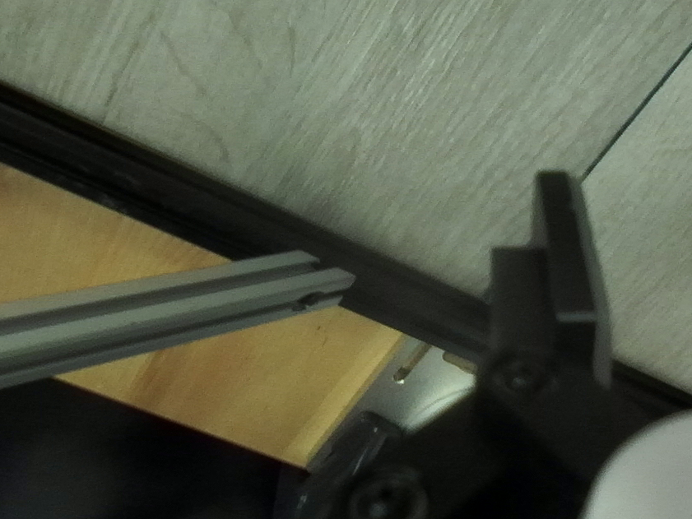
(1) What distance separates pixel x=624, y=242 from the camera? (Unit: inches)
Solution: 14.6 in.
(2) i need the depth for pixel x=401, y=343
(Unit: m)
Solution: 0.423 m.
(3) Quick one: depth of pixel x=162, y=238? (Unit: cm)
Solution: 39.9 cm.
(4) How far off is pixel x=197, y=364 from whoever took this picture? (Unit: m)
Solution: 0.452 m.
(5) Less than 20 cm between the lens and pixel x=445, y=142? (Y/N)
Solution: N.
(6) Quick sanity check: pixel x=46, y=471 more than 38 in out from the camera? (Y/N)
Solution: N.
